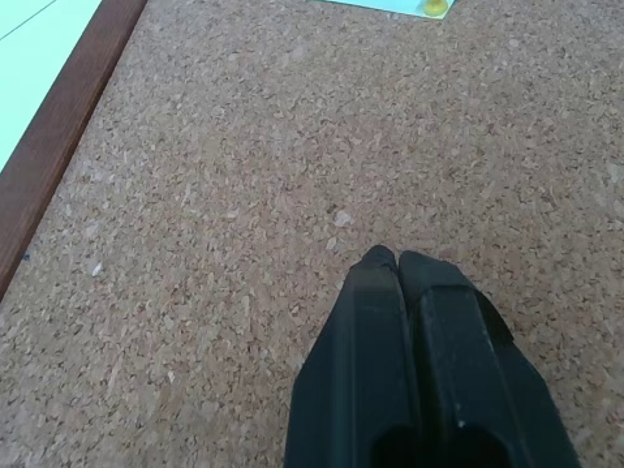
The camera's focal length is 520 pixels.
Quick one: depth of pixel (202,368) (meters)? Just the number. 0.103
Quick one: depth of pixel (255,333) (meters)? Just the number. 0.104
Quick one: depth of pixel (11,320) (meters)? Just the number. 0.120
Quick one: depth of pixel (615,430) (meters)? Just the number. 0.079
Quick one: depth of pixel (529,207) (meters)? Just the number. 0.107
Quick one: depth of pixel (224,307) (meters)? Just the number. 0.109
What's the z-distance of pixel (328,207) from the camera (meters)? Just the number. 0.119
Please determine how far apart pixel (328,207) and pixel (11,320) are. Report lengths in meters. Just the number. 0.076
